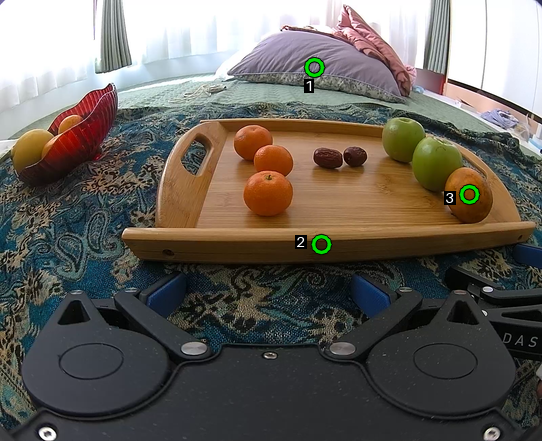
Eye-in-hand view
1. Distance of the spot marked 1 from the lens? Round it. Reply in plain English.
Relative to the camera, the spot marked 1 sits at a depth of 80 centimeters.
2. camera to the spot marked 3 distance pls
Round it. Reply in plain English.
The camera sees the spot marked 3 at a depth of 16 centimeters.
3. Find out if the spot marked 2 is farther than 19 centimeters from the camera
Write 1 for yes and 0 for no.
0
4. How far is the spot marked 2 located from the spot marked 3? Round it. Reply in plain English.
The distance of the spot marked 2 from the spot marked 3 is about 14 centimeters.
